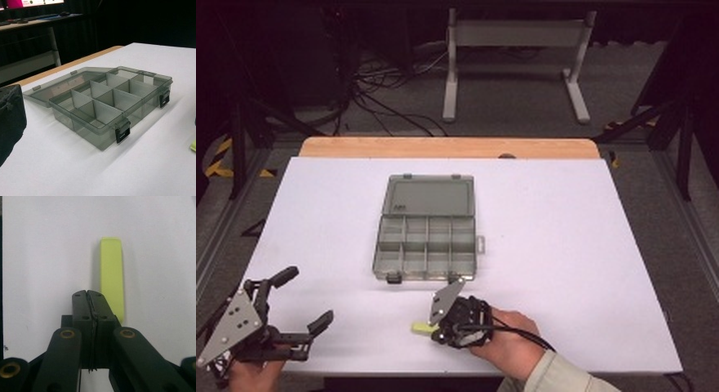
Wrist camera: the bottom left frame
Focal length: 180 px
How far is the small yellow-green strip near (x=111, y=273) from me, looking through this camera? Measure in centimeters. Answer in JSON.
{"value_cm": 11.3}

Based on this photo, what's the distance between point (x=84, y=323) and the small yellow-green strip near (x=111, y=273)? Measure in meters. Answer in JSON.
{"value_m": 0.049}

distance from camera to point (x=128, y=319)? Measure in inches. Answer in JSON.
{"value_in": 4.5}

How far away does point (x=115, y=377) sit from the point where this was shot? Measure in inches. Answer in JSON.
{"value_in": 2.8}

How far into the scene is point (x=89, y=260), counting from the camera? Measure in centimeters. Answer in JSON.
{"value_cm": 12.2}

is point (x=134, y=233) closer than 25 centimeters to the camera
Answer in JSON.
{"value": true}

